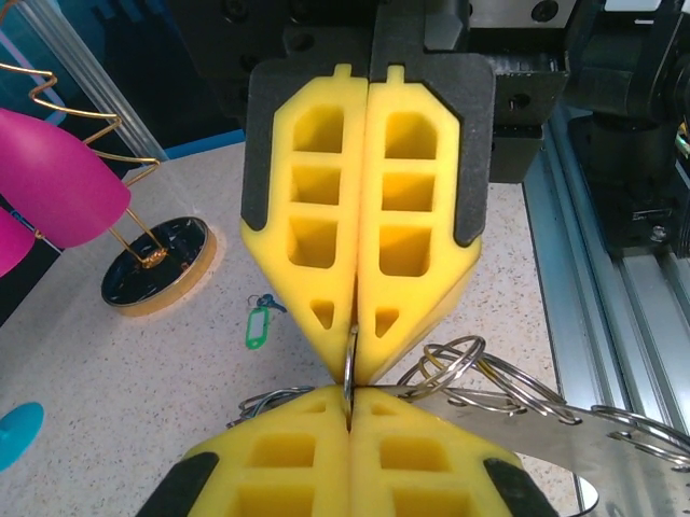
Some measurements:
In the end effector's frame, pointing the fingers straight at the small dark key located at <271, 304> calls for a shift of 83 millimetres left and 168 millimetres down.
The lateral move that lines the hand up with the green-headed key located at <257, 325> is 95 millimetres left.
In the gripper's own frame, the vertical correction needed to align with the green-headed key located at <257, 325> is 179 millimetres down.
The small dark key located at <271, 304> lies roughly 351 millimetres from the fingertips.
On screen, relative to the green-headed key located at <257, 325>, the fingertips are lower.
